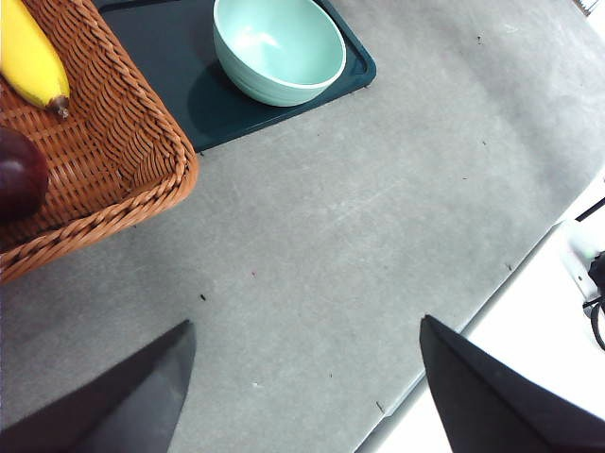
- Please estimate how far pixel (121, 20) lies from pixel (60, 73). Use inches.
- 4.7 inches
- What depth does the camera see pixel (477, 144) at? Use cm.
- 52.1 centimetres
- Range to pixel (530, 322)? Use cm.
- 43.4 centimetres
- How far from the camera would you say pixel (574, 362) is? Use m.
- 0.436 metres
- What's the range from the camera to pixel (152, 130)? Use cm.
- 28.9 centimetres
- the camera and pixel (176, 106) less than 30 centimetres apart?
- no
